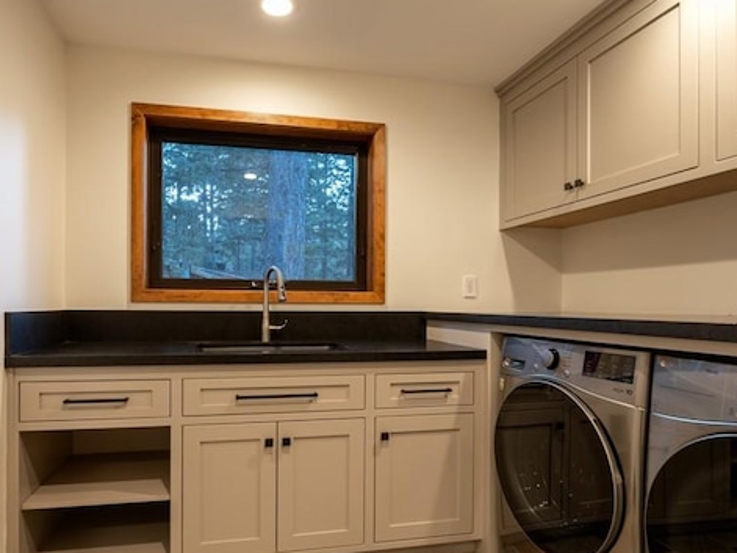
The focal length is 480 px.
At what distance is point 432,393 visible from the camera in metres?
1.85

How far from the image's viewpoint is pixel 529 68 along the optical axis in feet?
7.75

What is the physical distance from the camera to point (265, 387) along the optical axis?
5.48 feet

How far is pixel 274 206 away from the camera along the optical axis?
2.42 metres

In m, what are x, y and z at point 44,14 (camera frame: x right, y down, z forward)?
(-1.25, -1.01, 1.83)

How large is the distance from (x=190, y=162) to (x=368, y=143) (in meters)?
0.90

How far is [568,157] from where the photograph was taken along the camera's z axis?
7.00 ft

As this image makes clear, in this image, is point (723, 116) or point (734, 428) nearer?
point (734, 428)

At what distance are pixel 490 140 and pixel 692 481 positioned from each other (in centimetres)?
192

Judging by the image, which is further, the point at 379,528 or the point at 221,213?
the point at 221,213

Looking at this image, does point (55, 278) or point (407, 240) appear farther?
point (407, 240)

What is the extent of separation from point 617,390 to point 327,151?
5.75 ft

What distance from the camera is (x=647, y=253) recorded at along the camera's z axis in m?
2.16

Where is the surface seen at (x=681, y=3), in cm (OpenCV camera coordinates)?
(99, -86, 166)

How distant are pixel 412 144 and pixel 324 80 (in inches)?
21.0

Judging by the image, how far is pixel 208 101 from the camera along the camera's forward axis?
2230 millimetres

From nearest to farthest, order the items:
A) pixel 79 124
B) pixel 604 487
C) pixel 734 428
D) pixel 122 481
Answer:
pixel 734 428, pixel 604 487, pixel 122 481, pixel 79 124

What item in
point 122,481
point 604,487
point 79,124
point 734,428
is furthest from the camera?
point 79,124

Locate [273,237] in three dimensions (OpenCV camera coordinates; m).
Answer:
(-0.48, -0.19, 2.41)

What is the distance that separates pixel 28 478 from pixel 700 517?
76.1 inches

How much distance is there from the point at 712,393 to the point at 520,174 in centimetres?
157

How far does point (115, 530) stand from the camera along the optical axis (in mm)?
1770

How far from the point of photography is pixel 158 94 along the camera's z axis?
85.7 inches
